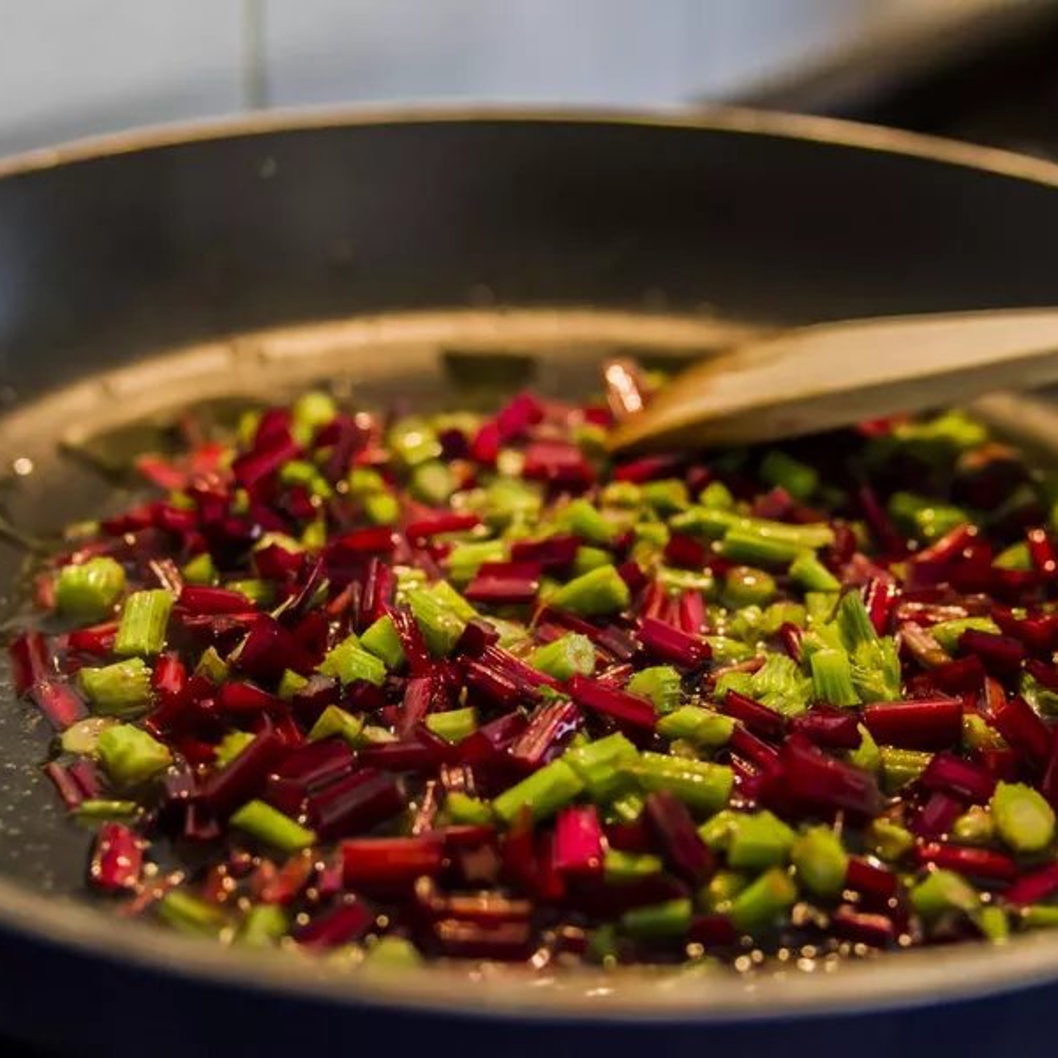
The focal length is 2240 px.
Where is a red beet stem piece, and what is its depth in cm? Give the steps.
Pixel: (826, 782)
Endpoints: (782, 759), (879, 810)
Span in the image = sqrt((879 - 782)**2 + (810 - 759)**2) = 110 px
True span ~ 1.8 cm
Distance from the camera = focal length * true span / span in the image = 2240 * 1.8 / 110 = 36.7 cm
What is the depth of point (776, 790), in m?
0.359
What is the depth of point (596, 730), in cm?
37.6
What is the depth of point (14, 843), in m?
0.352
